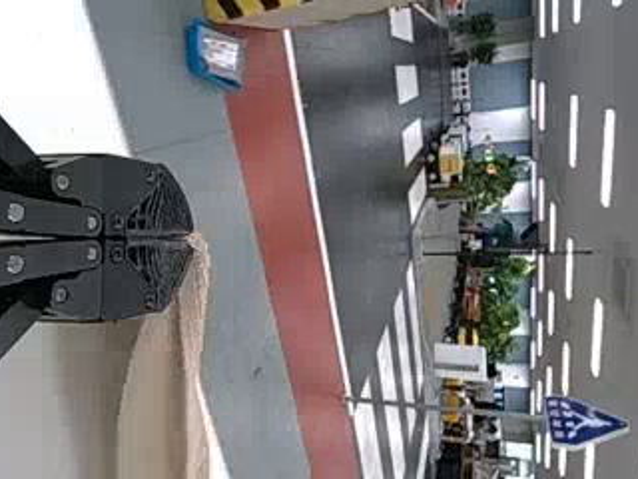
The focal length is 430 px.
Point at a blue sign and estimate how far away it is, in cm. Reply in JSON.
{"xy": [581, 426], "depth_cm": 284.5}
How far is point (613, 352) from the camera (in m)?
5.608
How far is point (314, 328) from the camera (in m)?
3.010
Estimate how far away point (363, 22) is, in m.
4.554
